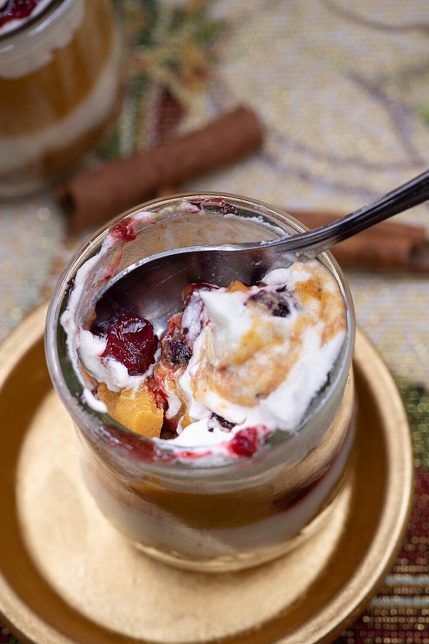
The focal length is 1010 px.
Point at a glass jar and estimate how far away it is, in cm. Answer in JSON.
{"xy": [190, 489], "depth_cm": 22.6}
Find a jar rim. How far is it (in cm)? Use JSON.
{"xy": [148, 442], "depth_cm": 22.1}
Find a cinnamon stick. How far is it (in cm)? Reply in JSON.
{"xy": [159, 168], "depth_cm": 36.9}
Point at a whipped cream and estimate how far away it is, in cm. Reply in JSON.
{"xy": [225, 356], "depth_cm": 23.3}
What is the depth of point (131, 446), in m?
0.22
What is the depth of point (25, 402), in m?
0.30
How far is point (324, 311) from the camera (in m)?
0.23
